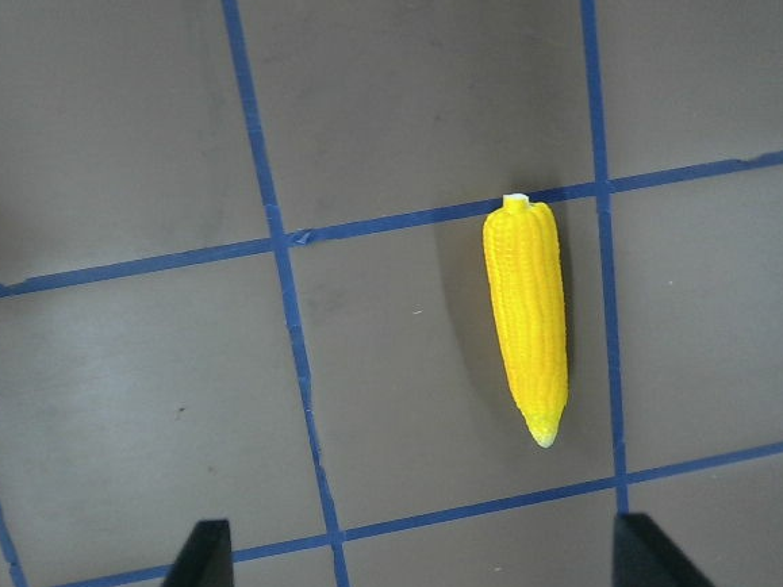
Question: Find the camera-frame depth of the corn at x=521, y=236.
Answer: 41.0 centimetres

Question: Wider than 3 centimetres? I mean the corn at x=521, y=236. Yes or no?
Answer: Yes

